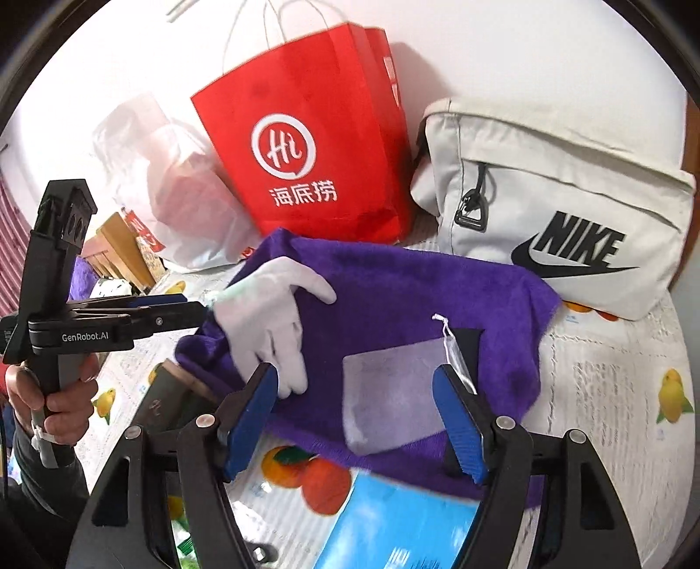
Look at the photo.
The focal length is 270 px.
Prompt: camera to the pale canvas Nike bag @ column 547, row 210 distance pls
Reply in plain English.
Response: It's roughly 7.1 inches from the lens.

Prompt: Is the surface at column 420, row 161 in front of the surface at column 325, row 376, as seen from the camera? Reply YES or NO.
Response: NO.

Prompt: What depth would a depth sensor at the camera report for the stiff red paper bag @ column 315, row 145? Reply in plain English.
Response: That's 9.9 inches.

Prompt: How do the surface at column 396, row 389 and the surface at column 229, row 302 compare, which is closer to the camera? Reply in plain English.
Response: The surface at column 396, row 389 is the nearer one.

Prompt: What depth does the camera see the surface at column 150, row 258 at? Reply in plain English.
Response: Depth: 28.2 inches.

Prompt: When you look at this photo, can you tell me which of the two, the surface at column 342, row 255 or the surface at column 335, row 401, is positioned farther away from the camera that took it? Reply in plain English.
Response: The surface at column 342, row 255 is the farther one.

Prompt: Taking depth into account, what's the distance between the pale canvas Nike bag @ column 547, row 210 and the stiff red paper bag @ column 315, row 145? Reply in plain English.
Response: My estimate is 9.3 inches.

